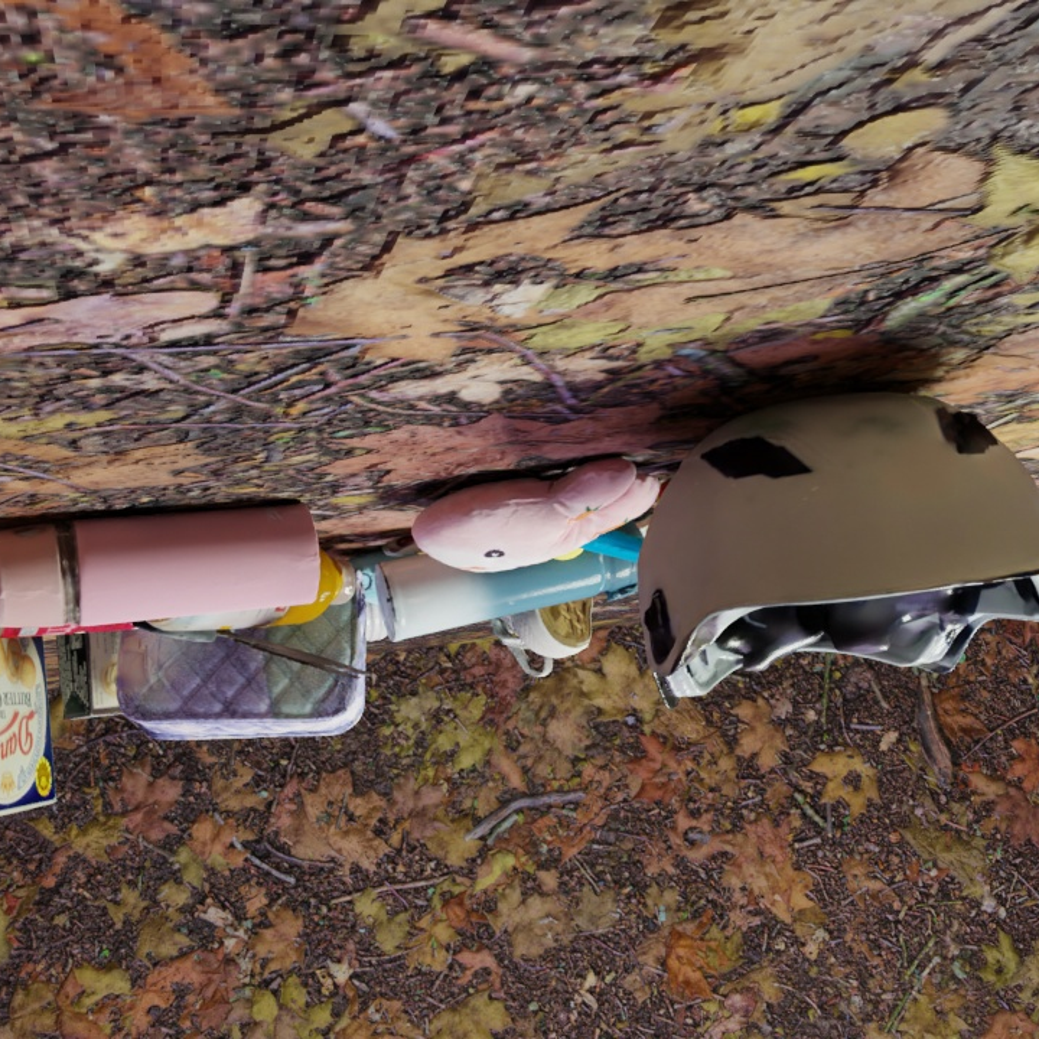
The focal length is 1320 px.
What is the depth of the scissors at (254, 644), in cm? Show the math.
Opposite edges: (138, 623), (367, 672)
Actual span parallel to the image plane ≈ 16.6 cm
Span in pixels = sqrt((367 - 138)^2 + (672 - 623)^2) = 234 px
Depth = focal length * actual span / span in pixels = 1320 * 16.6 / 234 = 93.6 cm
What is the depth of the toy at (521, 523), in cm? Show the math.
Opposite edges: (414, 541), (660, 491)
Actual span parallel to the image plane ≈ 16.5 cm
Span in pixels = sqrt((660 - 414)^2 + (541 - 491)^2) = 251 px
Depth = focal length * actual span / span in pixels = 1320 * 16.5 / 251 = 86.8 cm
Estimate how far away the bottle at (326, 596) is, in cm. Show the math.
Opposite edges: (162, 632), (345, 561)
Actual span parallel to the image plane ≈ 14.1 cm
Span in pixels = sqrt((345 - 162)^2 + (632 - 561)^2) = 196 px
Depth = focal length * actual span / span in pixels = 1320 * 14.1 / 196 = 95.0 cm
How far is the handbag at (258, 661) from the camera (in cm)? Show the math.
Opposite edges: (118, 702), (366, 661)
Actual span parallel to the image plane ≈ 20.1 cm
Span in pixels = sqrt((366 - 118)^2 + (702 - 661)^2) = 251 px
Depth = focal length * actual span / span in pixels = 1320 * 20.1 / 251 = 105.7 cm
